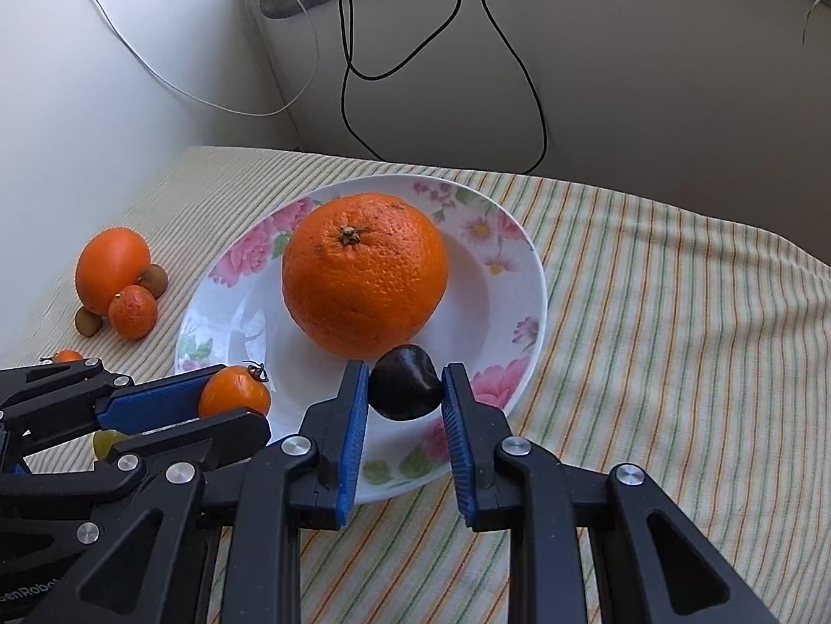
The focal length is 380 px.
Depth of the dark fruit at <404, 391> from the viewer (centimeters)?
Its depth is about 11.3 centimeters.
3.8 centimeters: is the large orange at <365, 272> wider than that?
yes
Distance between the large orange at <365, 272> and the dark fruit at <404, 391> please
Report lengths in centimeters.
Roughly 4.6 centimeters.
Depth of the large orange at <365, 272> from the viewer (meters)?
Roughly 0.138 meters from the viewpoint.
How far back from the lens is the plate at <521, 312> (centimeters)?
About 14.4 centimeters.
